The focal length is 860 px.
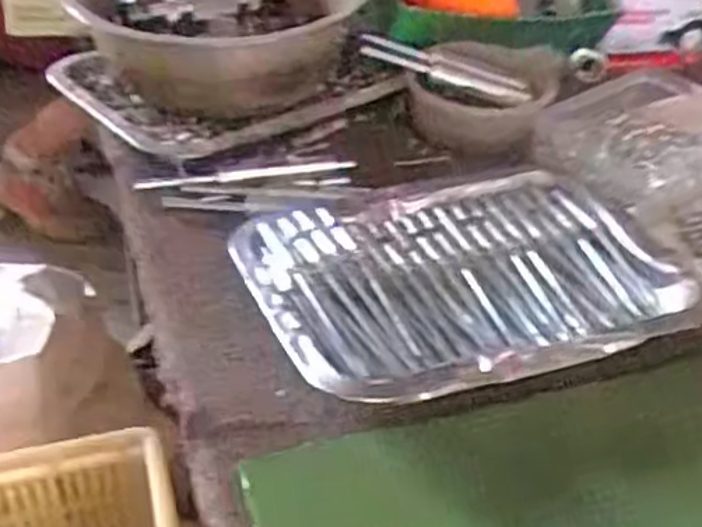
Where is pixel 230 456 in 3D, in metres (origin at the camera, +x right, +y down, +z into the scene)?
(-0.061, 0.097, 0.434)

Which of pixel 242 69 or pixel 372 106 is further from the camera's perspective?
pixel 372 106

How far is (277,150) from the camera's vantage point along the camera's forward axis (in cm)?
64.2

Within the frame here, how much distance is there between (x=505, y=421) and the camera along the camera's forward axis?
46.6 cm

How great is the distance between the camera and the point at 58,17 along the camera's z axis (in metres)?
0.716

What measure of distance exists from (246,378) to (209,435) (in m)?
0.051

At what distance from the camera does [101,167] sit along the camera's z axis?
1406mm

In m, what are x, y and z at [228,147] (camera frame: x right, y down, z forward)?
(-0.086, -0.082, 0.610)

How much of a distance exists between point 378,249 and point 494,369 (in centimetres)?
12.1

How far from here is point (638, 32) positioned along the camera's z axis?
77.8 cm

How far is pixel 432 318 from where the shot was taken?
0.519 m

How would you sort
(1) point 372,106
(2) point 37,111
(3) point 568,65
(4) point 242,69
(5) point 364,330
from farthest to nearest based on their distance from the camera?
(2) point 37,111 > (3) point 568,65 > (1) point 372,106 > (4) point 242,69 > (5) point 364,330

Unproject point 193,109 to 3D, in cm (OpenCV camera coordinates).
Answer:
(-11.5, -11.2, 63.1)

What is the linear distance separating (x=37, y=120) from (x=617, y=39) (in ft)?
3.146

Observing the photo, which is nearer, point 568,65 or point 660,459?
point 660,459

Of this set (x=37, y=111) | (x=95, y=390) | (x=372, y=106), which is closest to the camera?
(x=372, y=106)

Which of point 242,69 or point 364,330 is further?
point 242,69

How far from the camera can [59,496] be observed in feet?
2.829

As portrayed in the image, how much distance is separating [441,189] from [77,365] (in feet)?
2.036

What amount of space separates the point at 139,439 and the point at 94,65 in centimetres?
35.8

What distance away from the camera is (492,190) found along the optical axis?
0.602 m

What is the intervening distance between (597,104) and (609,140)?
0.031m

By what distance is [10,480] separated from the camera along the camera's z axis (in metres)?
0.799
